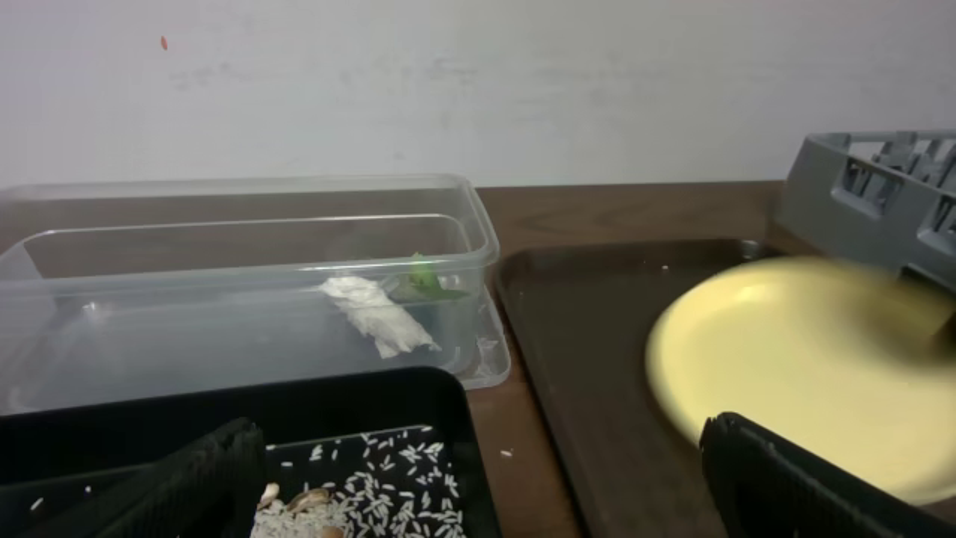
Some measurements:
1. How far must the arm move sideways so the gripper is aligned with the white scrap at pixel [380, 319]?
Left by 6.1 cm.
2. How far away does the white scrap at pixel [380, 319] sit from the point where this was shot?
29.3 cm.
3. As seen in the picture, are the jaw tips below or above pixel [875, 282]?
Below.
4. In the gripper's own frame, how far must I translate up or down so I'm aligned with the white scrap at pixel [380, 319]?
Down by 8.3 cm.
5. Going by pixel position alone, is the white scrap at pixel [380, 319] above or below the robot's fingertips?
Above.
